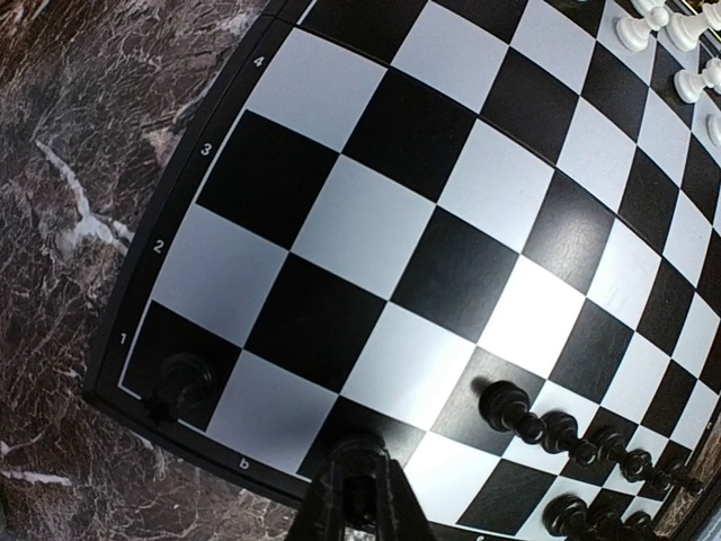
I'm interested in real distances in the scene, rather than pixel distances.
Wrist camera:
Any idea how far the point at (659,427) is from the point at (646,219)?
9.4 centimeters.
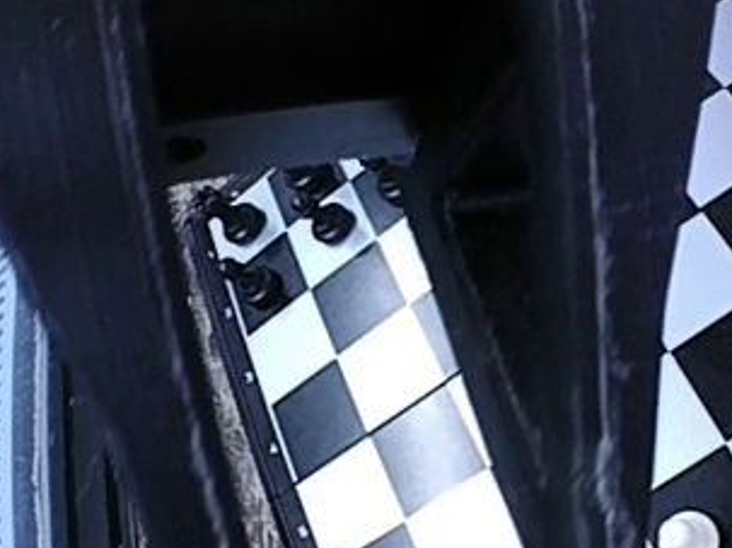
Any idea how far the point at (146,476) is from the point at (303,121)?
6.5 centimeters.
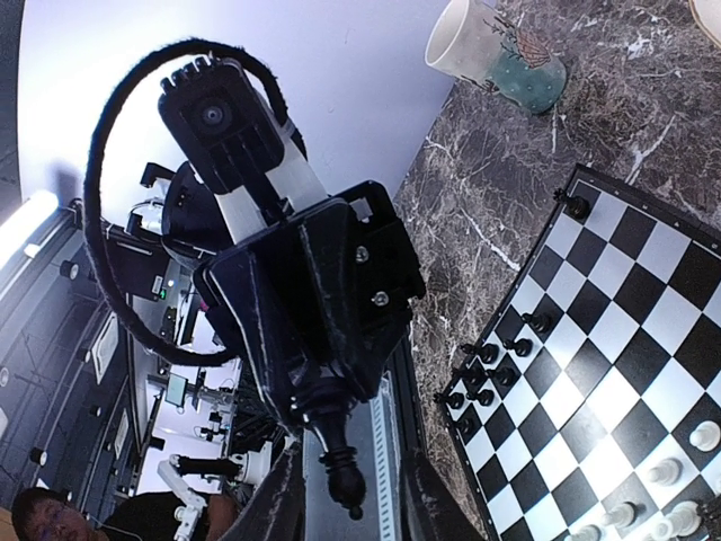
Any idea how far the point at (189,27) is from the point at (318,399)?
73.4 centimeters.
